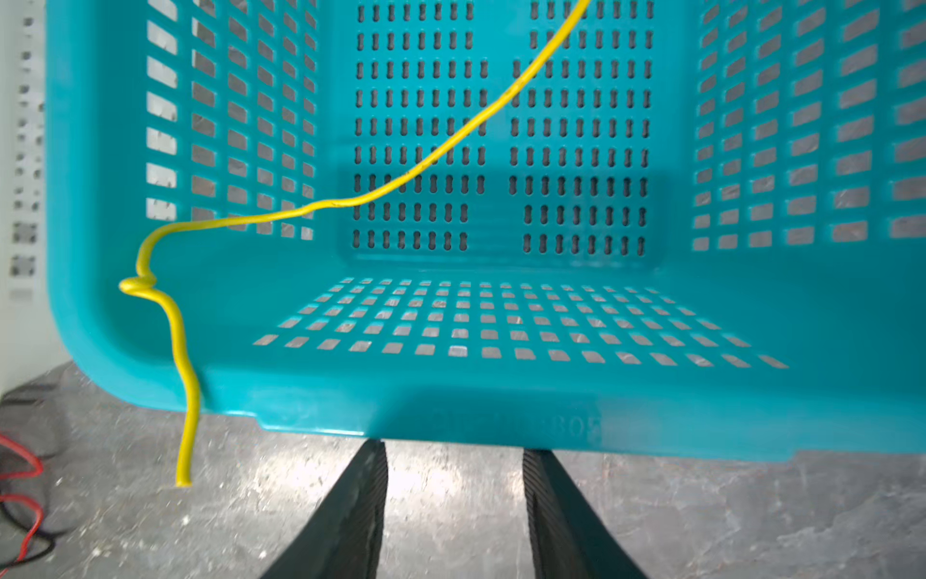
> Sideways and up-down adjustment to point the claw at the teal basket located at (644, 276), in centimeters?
10.5 cm to the right / 0.9 cm up.
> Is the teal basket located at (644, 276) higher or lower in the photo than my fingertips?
Higher.
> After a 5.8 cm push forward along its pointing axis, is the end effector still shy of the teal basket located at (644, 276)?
Yes.
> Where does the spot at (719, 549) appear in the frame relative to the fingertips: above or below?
Below.
